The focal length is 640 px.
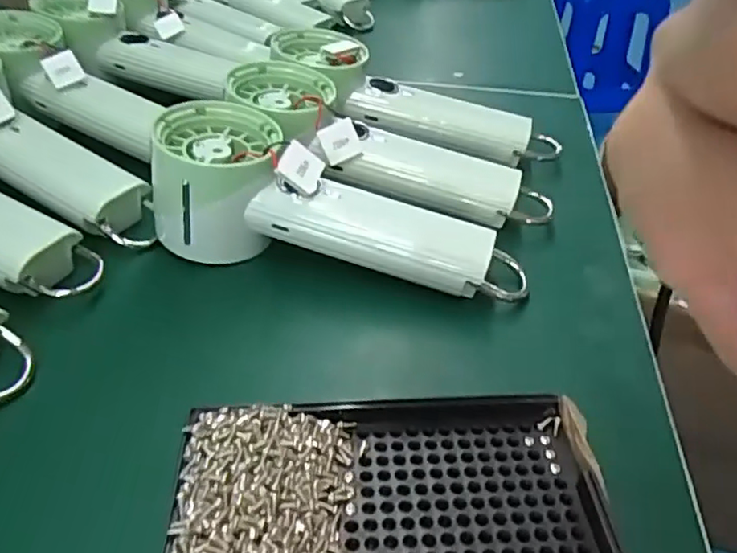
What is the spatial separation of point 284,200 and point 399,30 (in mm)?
405

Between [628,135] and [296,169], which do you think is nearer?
[628,135]

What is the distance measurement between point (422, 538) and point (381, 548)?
0.014 meters

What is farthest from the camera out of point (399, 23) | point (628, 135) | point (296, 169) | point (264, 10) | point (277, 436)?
point (399, 23)

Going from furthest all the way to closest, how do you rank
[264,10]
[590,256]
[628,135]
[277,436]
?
1. [264,10]
2. [590,256]
3. [277,436]
4. [628,135]

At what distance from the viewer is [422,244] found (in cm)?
30.9

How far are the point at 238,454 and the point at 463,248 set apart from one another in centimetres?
15.6

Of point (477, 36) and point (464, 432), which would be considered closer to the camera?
point (464, 432)

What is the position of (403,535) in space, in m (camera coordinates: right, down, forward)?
(0.011, 0.083, 0.205)

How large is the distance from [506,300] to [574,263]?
0.060 m

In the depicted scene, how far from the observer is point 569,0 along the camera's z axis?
189.3 centimetres

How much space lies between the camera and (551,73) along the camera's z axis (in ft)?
1.798

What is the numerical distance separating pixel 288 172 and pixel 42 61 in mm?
209

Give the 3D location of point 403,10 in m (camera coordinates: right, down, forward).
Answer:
(0.039, -0.298, 0.716)

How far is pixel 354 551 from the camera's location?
20.0cm

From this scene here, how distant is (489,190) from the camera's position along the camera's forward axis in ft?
1.180

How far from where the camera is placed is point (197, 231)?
1.047 ft

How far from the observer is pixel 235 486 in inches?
7.80

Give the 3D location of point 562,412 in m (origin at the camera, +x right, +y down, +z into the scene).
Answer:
(0.073, 0.051, 0.239)

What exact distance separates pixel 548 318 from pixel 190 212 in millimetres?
184

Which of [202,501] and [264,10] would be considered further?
[264,10]

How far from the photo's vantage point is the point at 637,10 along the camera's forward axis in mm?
1813

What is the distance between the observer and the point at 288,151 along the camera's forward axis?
0.309m
